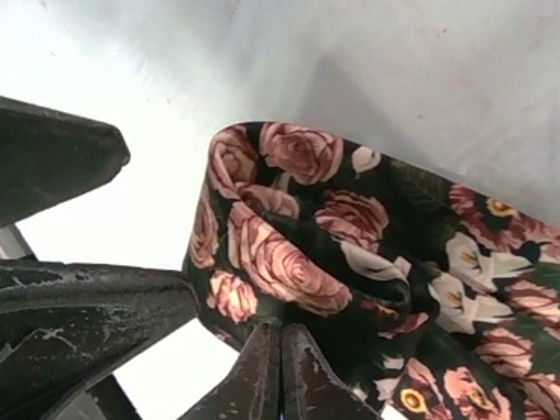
For this image, determine the depth of pixel (232, 100). In inches, please. Answer: Somewhere near 7.0 inches.
For this image, determine the depth of pixel (437, 253). In inches, please. Answer: Somewhere near 5.9 inches.
For this image, determine the depth of pixel (43, 159). In inches, please. Answer: Somewhere near 6.1 inches.
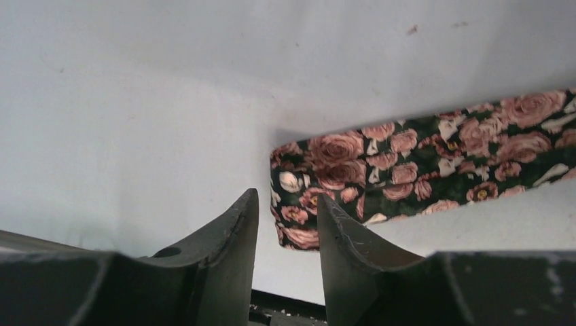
For this image, determine the depth of pixel (311, 183). In inches, please. Answer: Somewhere near 7.5 inches.
For this image, determine the depth of pixel (468, 204). In inches, please. Answer: Somewhere near 9.0 inches.
For this image, determine the depth of pixel (351, 287). In inches, please. Answer: Somewhere near 2.6 inches.
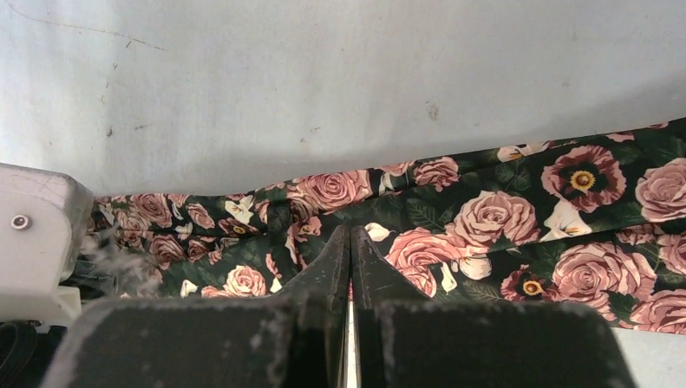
For this image, determine the depth of pixel (103, 20). In inches, please. Answer: Somewhere near 8.5 inches.
For this image, determine the depth of pixel (486, 240). In inches, please. Answer: Somewhere near 5.4 inches.
For this image, determine the depth of pixel (573, 95). In inches, please. Answer: Somewhere near 4.9 inches.
